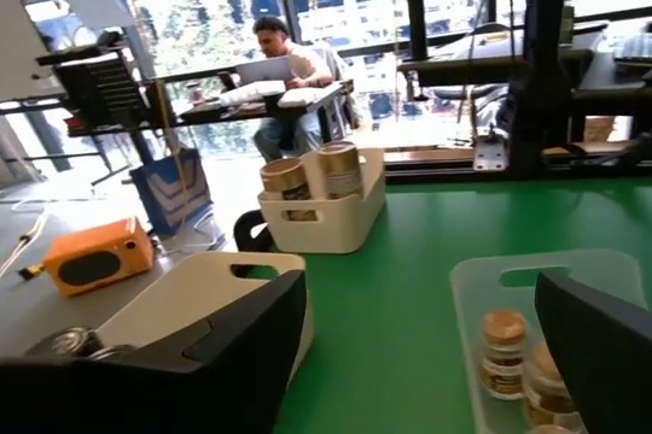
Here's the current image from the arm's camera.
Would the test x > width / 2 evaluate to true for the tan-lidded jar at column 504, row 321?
yes
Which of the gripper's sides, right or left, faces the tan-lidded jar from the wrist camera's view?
right
